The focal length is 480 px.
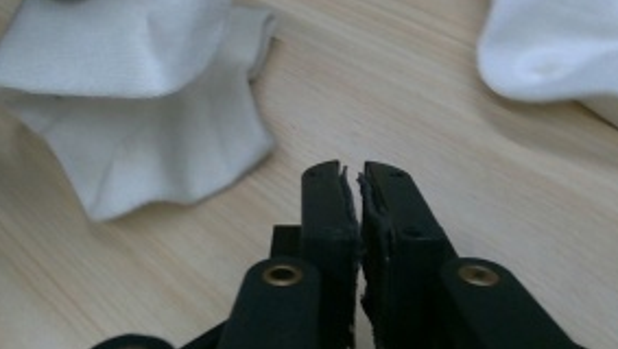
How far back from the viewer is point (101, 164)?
0.16m

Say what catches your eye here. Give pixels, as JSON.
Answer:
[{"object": "held sock", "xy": [143, 94]}]

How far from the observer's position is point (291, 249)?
8.3 cm

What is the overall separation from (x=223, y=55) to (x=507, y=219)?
112 mm

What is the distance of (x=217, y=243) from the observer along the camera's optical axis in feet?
0.46

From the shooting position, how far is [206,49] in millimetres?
124

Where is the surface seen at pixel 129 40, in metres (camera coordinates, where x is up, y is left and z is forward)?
(0.034, 0.046, 0.121)

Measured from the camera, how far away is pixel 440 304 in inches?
2.66

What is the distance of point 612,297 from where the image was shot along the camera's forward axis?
120 mm

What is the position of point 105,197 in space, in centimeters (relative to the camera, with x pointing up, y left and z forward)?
(-0.7, 6.5, 15.2)

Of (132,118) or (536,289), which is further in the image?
(132,118)

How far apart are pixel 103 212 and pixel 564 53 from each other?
0.15 metres

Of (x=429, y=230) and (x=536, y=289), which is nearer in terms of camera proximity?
(x=429, y=230)

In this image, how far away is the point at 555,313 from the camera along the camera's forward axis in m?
0.12

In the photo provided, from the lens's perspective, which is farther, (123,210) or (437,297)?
(123,210)

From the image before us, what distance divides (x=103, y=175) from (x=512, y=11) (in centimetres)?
14.2

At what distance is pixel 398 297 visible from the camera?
2.82 inches

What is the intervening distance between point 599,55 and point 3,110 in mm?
205
